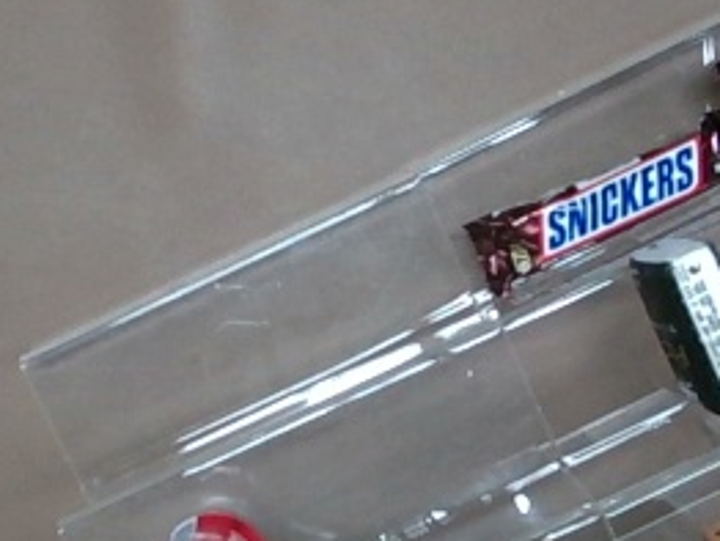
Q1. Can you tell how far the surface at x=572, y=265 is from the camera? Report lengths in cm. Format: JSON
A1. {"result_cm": 56}

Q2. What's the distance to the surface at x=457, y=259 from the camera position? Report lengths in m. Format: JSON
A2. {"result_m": 0.57}

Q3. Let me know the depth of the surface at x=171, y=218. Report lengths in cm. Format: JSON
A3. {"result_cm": 57}

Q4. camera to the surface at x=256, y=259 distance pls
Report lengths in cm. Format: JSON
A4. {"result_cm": 57}

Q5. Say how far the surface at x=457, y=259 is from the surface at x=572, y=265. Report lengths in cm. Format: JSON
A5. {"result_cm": 6}

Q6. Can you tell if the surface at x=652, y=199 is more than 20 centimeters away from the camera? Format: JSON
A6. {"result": true}

